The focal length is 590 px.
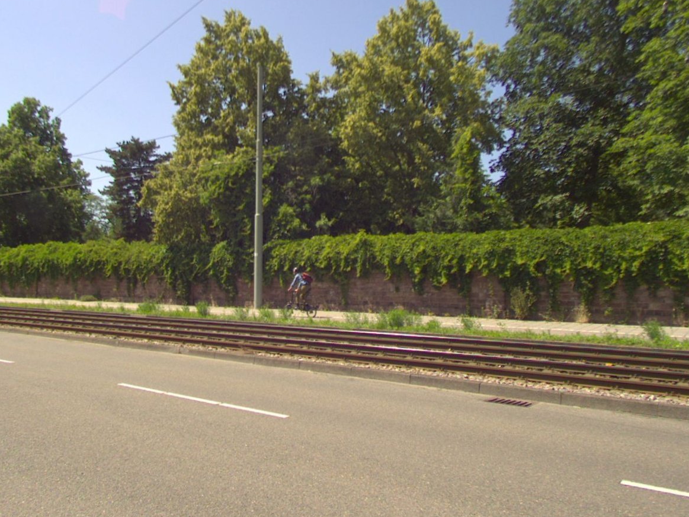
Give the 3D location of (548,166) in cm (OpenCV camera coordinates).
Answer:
(903, -404, 2863)

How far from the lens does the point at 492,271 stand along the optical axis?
20.8m

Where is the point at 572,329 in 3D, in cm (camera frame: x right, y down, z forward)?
(535, 166, 1523)

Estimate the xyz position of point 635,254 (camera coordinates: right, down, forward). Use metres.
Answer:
(8.26, -0.12, 18.71)

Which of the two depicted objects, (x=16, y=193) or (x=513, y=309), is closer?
(x=513, y=309)

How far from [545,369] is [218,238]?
22.9 m

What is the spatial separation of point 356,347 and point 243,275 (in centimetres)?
1469

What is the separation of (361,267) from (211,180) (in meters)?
8.64

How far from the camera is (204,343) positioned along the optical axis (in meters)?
13.2

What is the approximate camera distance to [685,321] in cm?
1829

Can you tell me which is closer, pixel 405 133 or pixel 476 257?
pixel 476 257

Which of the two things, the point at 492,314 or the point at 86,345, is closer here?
the point at 86,345

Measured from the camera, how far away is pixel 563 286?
20.0 meters

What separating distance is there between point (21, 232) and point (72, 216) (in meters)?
4.88

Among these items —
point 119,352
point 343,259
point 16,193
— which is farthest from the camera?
point 16,193

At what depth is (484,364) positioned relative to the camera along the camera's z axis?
32.6 feet

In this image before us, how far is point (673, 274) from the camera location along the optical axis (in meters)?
18.4

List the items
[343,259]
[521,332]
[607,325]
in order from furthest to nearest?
[343,259]
[607,325]
[521,332]

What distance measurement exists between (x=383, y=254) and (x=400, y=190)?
9592 millimetres

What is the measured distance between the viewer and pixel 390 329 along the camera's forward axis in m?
16.9

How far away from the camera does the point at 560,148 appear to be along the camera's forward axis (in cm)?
2703

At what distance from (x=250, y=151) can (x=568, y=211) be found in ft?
49.9

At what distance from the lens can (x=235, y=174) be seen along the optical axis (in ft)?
88.7
